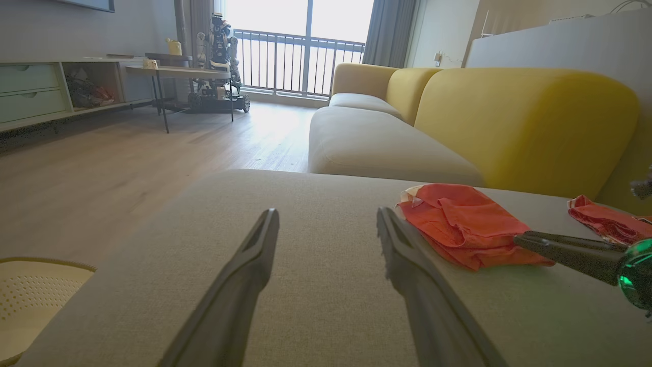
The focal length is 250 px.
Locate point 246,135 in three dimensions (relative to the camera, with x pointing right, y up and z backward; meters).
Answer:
(-0.700, 0.518, -2.176)

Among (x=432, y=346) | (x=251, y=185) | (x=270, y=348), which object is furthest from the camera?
(x=251, y=185)

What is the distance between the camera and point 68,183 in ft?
3.819

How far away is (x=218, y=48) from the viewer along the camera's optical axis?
2660 mm

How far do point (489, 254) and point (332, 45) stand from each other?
4210 millimetres

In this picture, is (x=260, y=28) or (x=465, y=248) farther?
(x=260, y=28)

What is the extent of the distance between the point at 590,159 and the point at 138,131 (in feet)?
8.727

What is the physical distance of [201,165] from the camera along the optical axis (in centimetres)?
153.1

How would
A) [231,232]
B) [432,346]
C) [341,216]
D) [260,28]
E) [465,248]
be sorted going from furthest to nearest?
[260,28] > [341,216] > [231,232] > [465,248] > [432,346]

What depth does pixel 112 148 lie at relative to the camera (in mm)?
1612

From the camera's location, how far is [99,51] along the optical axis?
2132 millimetres

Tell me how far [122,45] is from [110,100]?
82.1 cm

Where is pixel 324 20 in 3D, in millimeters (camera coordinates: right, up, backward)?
(-31, 2601, -3667)

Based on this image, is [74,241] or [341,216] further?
[74,241]

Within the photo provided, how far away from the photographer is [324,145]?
912 millimetres

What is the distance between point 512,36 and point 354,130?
1072mm

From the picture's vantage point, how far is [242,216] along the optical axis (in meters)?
0.377

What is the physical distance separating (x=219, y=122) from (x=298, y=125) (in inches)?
32.02

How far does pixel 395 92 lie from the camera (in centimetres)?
242.5

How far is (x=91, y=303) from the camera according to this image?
24.2cm

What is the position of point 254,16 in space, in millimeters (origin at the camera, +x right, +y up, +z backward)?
(-1088, 2696, -3693)

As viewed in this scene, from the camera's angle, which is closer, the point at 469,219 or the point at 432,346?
the point at 432,346

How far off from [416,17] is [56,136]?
3965 mm
